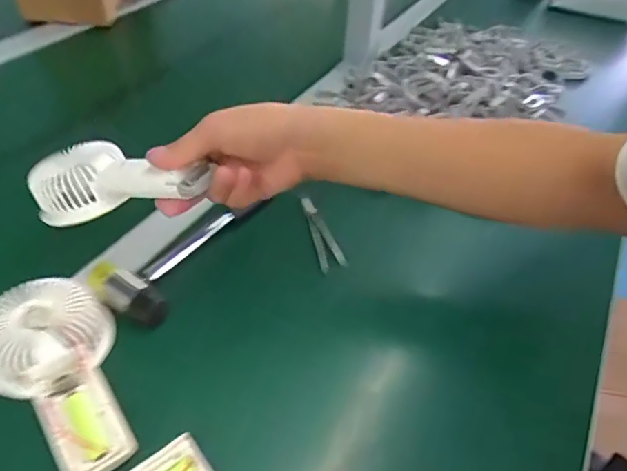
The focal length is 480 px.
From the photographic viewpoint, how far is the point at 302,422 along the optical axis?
0.54 m

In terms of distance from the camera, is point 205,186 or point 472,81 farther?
point 472,81

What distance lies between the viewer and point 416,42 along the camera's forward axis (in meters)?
0.85

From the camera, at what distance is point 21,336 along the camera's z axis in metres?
0.35

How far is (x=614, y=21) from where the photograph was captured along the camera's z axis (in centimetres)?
95.2

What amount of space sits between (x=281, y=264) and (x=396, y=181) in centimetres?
17.0

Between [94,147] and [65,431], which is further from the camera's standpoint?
[94,147]

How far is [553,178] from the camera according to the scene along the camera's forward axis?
35.6 centimetres

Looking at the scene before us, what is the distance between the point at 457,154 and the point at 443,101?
0.34m

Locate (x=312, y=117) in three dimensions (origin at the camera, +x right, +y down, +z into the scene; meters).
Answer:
(0.000, -0.088, 0.360)

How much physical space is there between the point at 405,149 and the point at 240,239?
20.9 cm

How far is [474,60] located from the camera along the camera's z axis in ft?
2.51

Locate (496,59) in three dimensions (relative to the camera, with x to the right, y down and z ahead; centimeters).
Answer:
(29.7, -28.5, 77.8)

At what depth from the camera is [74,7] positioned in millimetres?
802

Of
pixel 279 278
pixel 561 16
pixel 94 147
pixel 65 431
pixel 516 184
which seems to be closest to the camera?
pixel 65 431

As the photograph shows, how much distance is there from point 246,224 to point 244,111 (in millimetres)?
153

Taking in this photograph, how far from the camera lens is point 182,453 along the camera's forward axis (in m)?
0.32

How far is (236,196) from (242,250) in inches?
5.03

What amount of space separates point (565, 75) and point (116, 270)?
76.7 centimetres

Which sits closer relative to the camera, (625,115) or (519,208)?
(519,208)

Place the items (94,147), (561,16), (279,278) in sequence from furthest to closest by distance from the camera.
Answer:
(561,16) > (279,278) > (94,147)

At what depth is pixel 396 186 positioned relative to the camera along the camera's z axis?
38.6cm

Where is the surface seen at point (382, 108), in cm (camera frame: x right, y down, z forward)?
(8.8, -16.3, 61.9)
